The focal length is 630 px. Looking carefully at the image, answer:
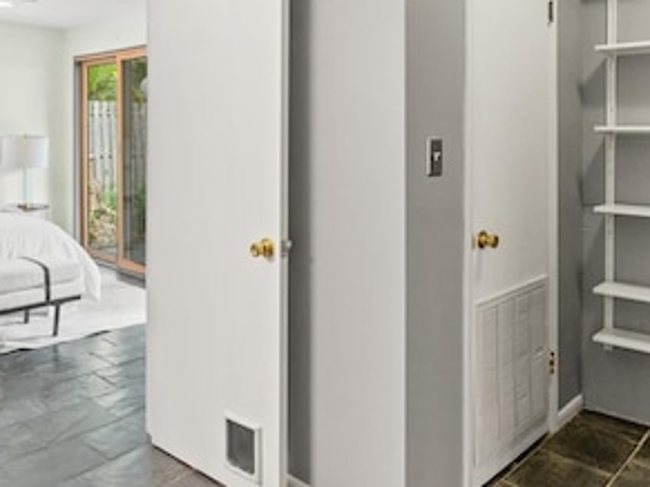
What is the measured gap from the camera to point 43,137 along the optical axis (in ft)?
21.1

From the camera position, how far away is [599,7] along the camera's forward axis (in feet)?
9.01

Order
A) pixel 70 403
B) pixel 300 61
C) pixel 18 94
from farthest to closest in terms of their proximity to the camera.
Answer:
pixel 18 94
pixel 70 403
pixel 300 61

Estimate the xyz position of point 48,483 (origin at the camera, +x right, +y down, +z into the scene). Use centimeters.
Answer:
(-103, 88, 261)

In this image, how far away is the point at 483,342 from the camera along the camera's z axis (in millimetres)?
2377

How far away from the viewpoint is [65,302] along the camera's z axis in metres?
4.80

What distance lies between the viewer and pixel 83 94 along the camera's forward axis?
6.75m

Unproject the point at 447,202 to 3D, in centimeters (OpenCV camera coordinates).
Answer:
(43, -15, 213)

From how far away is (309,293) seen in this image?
7.56 ft

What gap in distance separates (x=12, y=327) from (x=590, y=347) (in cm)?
370

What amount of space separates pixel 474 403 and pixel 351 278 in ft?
2.23

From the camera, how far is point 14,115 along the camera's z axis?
6.48m

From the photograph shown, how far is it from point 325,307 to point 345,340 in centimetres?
14

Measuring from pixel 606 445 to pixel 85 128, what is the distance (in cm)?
591

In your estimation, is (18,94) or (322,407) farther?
(18,94)

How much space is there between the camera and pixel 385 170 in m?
1.98

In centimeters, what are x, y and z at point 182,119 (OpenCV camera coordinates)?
(-56, -50, 251)

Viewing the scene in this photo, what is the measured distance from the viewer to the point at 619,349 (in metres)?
2.92

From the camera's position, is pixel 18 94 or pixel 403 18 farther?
pixel 18 94

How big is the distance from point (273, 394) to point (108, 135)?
5030mm

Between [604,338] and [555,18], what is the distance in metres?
1.42

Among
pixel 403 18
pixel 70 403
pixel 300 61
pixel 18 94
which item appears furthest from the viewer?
pixel 18 94

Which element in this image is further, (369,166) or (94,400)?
(94,400)
